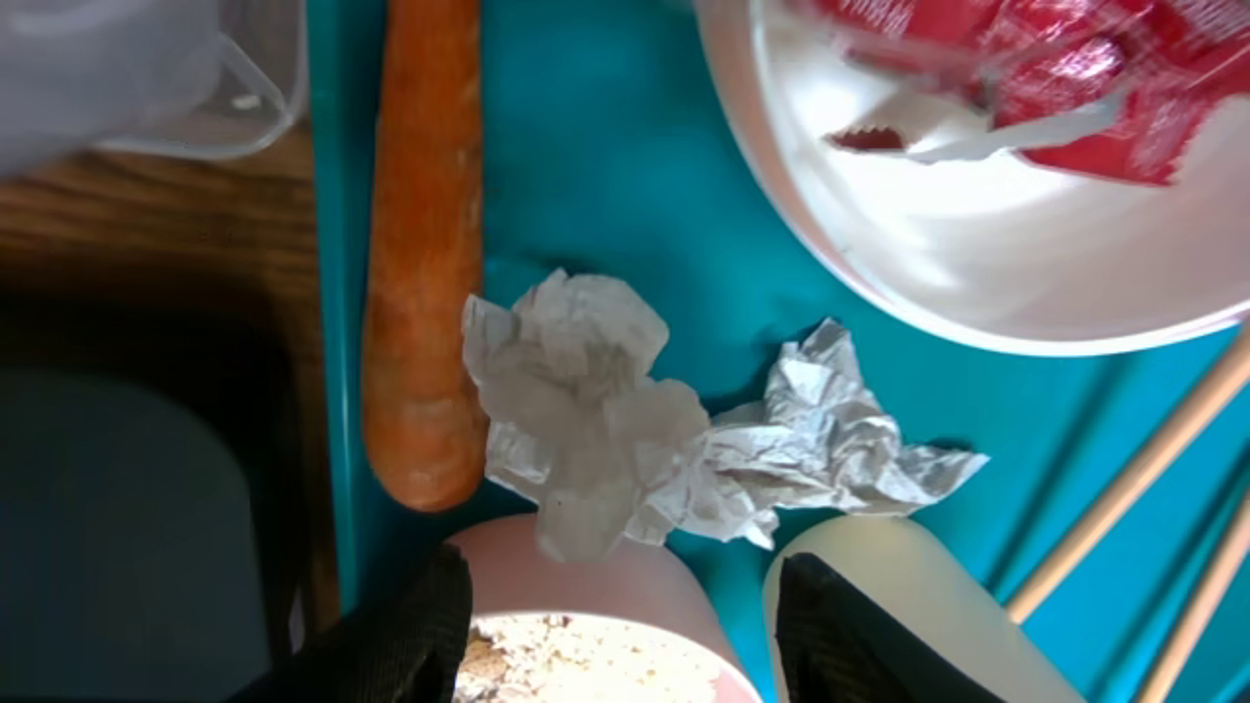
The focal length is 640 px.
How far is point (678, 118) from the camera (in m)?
0.137
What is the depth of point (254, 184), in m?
0.140
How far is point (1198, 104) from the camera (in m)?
0.109
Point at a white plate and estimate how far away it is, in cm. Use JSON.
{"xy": [977, 254], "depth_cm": 14.0}
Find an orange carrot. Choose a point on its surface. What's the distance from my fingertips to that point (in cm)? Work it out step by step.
Where the fingertips would meet: at (620, 578), depth ≈ 9.5 cm
Orange carrot: at (424, 254), depth ≈ 12.5 cm
Forward = object depth - fingertip depth = 12.5 - 9.5 = 3.0 cm
Right of the fingertips ≈ -3.9 cm
Down from the fingertips ≈ -5.3 cm
Straight-line distance = √(forward² + right² + down²) = √(3.0² + (-3.9)² + (-5.3)²) = 7.2 cm
